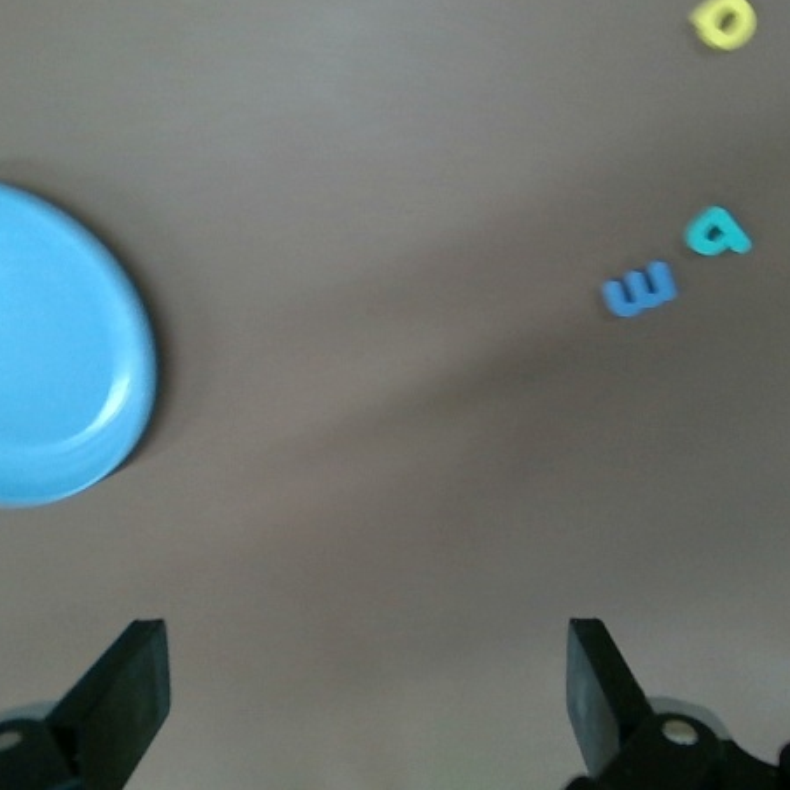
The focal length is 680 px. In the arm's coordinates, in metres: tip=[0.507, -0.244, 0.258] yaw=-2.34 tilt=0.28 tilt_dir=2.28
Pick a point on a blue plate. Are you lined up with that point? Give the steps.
Blue plate: pixel (0, 348)
Going straight down, the gripper lands at: (404, 328)
Offset right in the image ≈ -0.246 m
Offset up in the image ≈ -0.007 m
Image right, in the arm's axes = (cos(yaw), sin(yaw)) = (cos(-2.34), sin(-2.34)) = (-0.696, -0.718)
Image up, in the arm's axes = (-sin(yaw), cos(yaw)) = (0.718, -0.696)
Move = offset right * image right + offset up * image up = -0.246 * (-0.696, -0.718) + (-0.007) * (0.718, -0.696) = (0.166, 0.181) m
Target = tip + move = (0.507, -0.244) + (0.166, 0.181) = (0.673, -0.063) m
Distance to move = sqrt(0.166^2 + 0.181^2) = 0.246 m
Lined up (within 0.02 m)? 0.246 >= 0.02, so no
